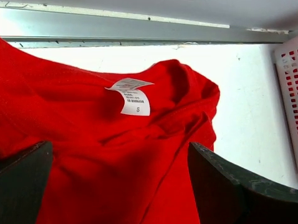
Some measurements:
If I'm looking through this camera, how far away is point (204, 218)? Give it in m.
0.117 metres

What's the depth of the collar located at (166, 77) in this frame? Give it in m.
0.235 metres

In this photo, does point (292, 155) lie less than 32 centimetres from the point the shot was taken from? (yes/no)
No

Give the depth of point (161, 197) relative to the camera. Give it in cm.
19.5 centimetres

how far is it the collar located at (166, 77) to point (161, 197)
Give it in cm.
10.9 centimetres

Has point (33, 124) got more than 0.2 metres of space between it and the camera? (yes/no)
No

